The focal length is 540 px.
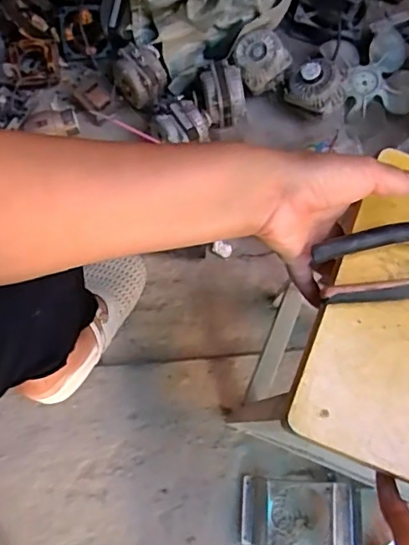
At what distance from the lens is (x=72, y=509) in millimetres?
751

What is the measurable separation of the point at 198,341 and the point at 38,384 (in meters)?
0.24

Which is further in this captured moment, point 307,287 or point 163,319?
point 163,319

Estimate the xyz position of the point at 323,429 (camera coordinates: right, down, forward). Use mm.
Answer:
(81, 106, 366)

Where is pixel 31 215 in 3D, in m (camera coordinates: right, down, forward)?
(-0.093, -0.031, 0.295)

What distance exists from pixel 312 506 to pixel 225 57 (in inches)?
27.73

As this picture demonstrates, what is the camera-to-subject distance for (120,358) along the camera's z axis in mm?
818

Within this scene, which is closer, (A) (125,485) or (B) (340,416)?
(B) (340,416)

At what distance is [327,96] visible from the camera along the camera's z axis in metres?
0.87

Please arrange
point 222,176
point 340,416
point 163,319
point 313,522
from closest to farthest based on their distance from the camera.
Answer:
point 222,176 < point 340,416 < point 313,522 < point 163,319

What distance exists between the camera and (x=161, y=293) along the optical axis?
85.6 centimetres

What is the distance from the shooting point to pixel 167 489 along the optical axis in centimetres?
76.9

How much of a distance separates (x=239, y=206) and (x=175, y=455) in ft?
1.77

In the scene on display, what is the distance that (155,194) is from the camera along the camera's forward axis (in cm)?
32.1

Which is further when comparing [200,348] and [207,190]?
[200,348]

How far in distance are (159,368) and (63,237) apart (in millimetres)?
533

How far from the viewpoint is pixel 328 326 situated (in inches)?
15.08

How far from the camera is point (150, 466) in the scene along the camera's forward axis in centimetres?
77.5

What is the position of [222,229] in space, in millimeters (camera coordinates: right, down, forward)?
(11, -27, 347)

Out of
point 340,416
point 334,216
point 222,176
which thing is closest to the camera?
point 222,176

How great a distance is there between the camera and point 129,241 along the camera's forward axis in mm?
328

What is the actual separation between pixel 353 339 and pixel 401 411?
2.31 inches

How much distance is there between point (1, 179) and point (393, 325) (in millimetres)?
278
